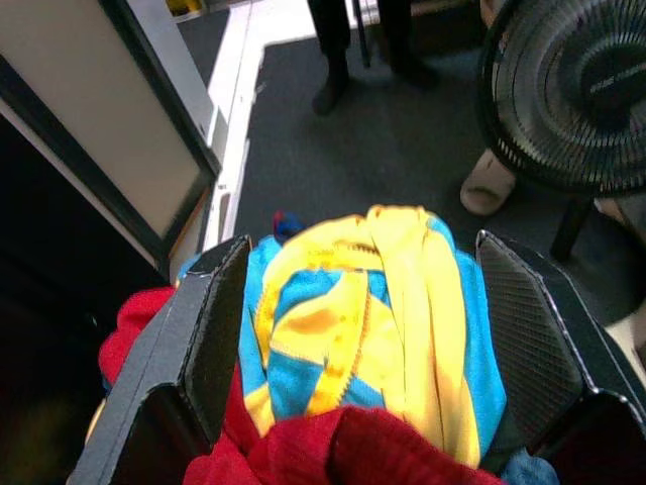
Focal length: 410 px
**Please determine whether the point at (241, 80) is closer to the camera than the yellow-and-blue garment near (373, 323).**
no

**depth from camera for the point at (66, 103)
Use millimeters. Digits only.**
707

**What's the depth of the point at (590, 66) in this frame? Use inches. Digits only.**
19.7

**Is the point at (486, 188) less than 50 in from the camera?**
yes

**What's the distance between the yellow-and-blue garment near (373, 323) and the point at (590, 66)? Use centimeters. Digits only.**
48.4

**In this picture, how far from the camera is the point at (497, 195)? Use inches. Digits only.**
35.5

